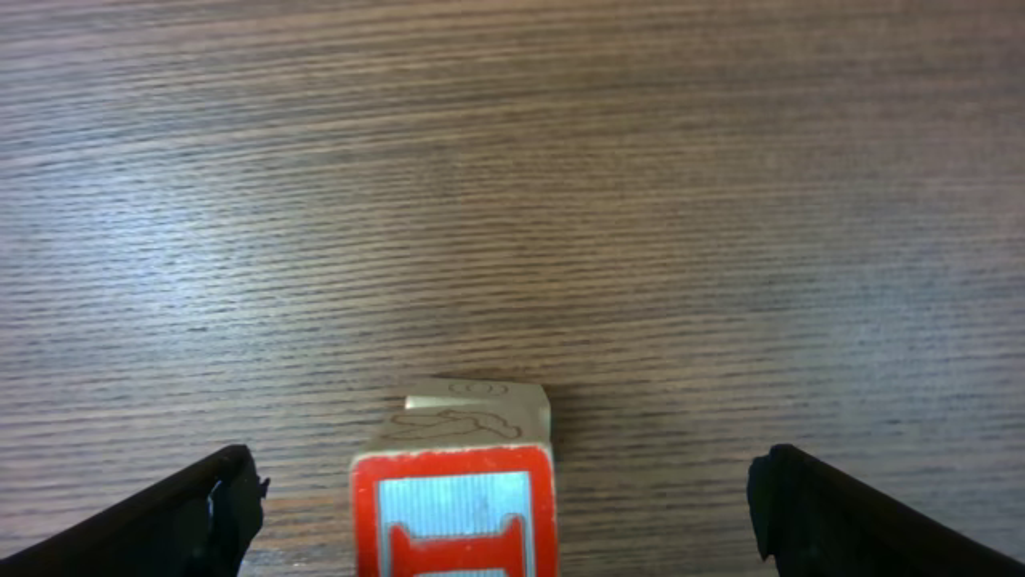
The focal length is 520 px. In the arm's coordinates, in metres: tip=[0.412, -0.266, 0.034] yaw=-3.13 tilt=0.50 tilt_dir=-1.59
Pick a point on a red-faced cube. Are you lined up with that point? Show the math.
Red-faced cube: pixel (454, 475)
Spot straight below the gripper: (510, 473)
Gap right in the picture ≈ -0.009 m
Gap up in the picture ≈ 0.005 m
Picture right, in the arm's axes = (cos(yaw), sin(yaw)) = (cos(-3.13), sin(-3.13)) = (-1.000, -0.012)
Picture up, in the arm's axes = (-sin(yaw), cos(yaw)) = (0.012, -1.000)
Move = gap right × picture right + gap up × picture up = -0.009 × (-1.000, -0.012) + 0.005 × (0.012, -1.000) = (0.009, -0.005) m
Target = tip + move = (0.412, -0.266) + (0.009, -0.005) = (0.421, -0.271) m
Distance to move = √(0.009² + (-0.005)²) = 0.010 m
Lined up (within 0.02 m)? 0.010 < 0.02, so yes
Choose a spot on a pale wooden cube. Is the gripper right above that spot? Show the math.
Pale wooden cube: pixel (436, 398)
Spot straight below the gripper: (510, 473)
Gap right in the picture ≈ -0.016 m
Gap up in the picture ≈ 0.011 m
Picture right, in the arm's axes = (cos(yaw), sin(yaw)) = (cos(-3.13), sin(-3.13)) = (-1.000, -0.012)
Picture up, in the arm's axes = (-sin(yaw), cos(yaw)) = (0.012, -1.000)
Move = gap right × picture right + gap up × picture up = -0.016 × (-1.000, -0.012) + 0.011 × (0.012, -1.000) = (0.016, -0.011) m
Target = tip + move = (0.412, -0.266) + (0.016, -0.011) = (0.428, -0.277) m
Distance to move = √(0.016² + (-0.011)²) = 0.019 m
Lined up (within 0.02 m)? 0.019 < 0.02, so yes
